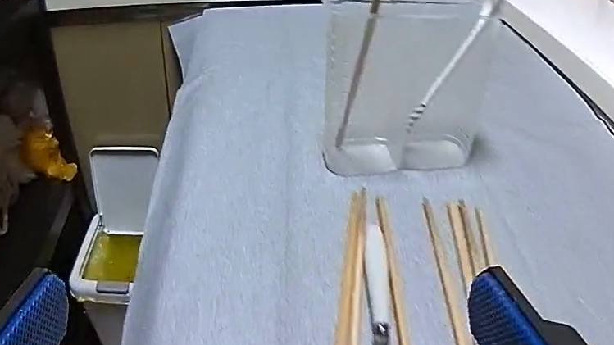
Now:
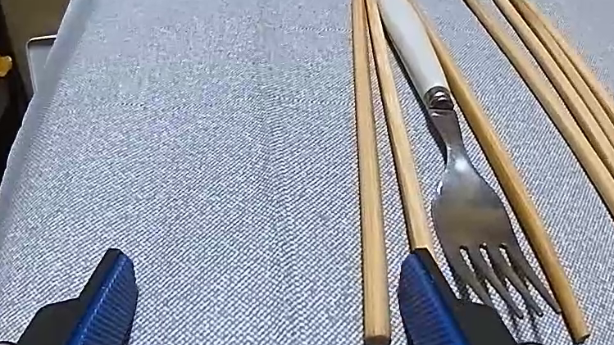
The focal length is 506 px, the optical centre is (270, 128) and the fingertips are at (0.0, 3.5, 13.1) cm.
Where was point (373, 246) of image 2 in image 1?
out of view
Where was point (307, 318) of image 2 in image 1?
out of view
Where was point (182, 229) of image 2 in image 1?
out of view
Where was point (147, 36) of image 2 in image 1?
[213, 264]
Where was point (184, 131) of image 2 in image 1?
[237, 341]
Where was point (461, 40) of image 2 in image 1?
[414, 270]
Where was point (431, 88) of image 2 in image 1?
[378, 322]
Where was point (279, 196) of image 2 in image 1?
out of view
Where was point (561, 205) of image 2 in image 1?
out of view
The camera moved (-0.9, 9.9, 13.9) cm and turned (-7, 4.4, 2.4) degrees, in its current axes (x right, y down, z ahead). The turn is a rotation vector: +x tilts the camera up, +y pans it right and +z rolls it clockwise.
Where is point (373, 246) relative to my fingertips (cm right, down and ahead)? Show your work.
In image 1: out of view, so can't triangulate
Depth ~ 13.1 cm
Right of the camera ~ 2.8 cm
Down from the camera ~ 3.2 cm
From the fingertips = (right, down, depth) - fingertips = (2.8, 3.2, 13.1) - (0.0, 3.5, 13.1) = (2.8, -0.3, 0.0) cm
Between the fingers? maybe
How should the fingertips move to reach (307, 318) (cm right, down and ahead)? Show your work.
In image 1: out of view, so can't triangulate
Depth ~ 11.6 cm
Right of the camera ~ 0.9 cm
Down from the camera ~ 4.6 cm
From the fingertips = (right, down, depth) - fingertips = (0.9, 4.6, 11.6) - (0.0, 3.5, 13.1) = (0.9, 1.1, -1.5) cm
Between the fingers? yes
